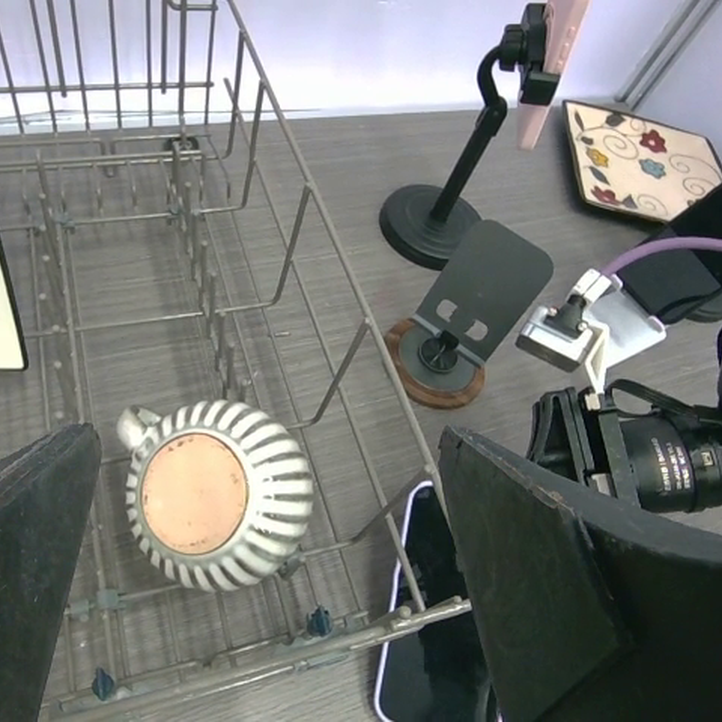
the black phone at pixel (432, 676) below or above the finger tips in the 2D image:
below
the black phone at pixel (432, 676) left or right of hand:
right
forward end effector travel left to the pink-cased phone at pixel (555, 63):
344 millimetres
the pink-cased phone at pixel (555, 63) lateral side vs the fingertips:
right
